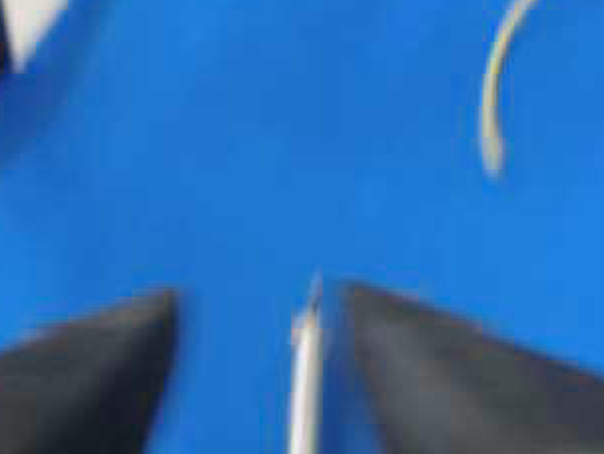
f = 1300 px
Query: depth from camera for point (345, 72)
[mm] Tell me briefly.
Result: 462 millimetres.
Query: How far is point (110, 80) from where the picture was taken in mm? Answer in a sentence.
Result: It's 474 millimetres away.
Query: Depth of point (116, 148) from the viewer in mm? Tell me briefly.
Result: Around 452 millimetres.
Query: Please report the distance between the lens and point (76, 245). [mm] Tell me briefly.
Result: Looks like 426 millimetres.
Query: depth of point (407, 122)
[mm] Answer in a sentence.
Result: It's about 444 millimetres away.
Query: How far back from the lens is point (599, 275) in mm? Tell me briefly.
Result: Somewhere near 394 millimetres.
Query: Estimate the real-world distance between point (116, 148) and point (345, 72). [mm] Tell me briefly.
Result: Around 85 millimetres.
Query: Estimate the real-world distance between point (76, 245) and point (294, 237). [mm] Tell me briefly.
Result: Straight line: 72 millimetres.
